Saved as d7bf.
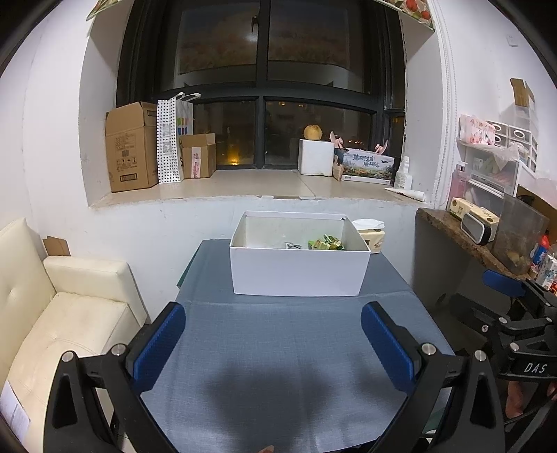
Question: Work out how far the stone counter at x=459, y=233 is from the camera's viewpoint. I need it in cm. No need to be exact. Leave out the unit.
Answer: 53

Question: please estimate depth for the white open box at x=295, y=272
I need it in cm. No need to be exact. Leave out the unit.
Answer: 43

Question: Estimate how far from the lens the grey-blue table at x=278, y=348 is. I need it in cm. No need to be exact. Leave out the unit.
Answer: 34

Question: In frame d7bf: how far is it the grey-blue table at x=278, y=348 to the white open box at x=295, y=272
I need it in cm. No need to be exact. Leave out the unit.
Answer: 16

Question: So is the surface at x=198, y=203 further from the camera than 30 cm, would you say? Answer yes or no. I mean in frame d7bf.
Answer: yes

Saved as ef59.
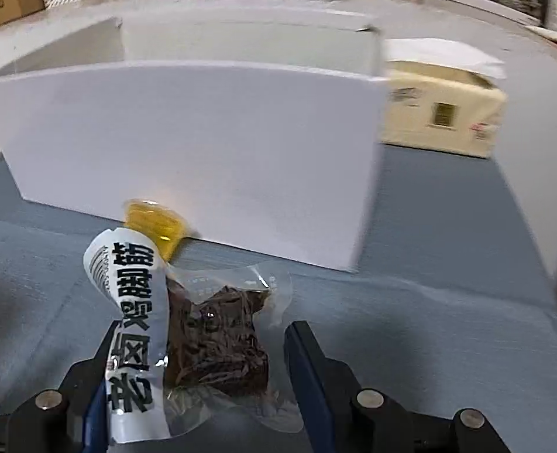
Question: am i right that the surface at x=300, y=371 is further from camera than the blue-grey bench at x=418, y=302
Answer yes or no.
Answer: no

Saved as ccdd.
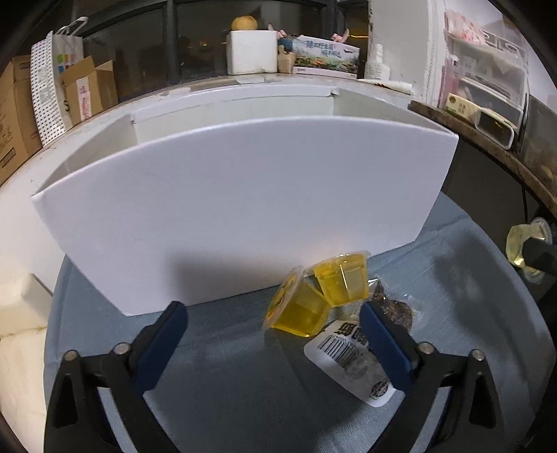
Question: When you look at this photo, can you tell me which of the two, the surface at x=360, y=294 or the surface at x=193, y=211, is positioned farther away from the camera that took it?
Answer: surface at x=360, y=294

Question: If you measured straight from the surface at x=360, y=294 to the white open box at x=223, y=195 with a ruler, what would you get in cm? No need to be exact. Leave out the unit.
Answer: 11

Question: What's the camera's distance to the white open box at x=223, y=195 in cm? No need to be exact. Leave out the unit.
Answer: 9

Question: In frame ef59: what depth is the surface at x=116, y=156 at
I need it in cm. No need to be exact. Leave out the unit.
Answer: 20

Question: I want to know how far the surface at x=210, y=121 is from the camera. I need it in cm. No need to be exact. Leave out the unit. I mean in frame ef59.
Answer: 17

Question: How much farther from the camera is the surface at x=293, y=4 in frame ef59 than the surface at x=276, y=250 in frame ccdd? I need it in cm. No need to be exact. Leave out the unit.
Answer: 28

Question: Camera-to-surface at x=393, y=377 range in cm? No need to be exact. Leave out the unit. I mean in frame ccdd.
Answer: 7

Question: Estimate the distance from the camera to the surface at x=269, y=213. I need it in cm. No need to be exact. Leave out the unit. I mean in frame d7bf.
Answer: 59

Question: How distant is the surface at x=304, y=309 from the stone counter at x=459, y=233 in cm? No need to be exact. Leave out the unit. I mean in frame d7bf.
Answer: 61

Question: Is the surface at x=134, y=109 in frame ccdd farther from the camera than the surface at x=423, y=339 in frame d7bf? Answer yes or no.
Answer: no

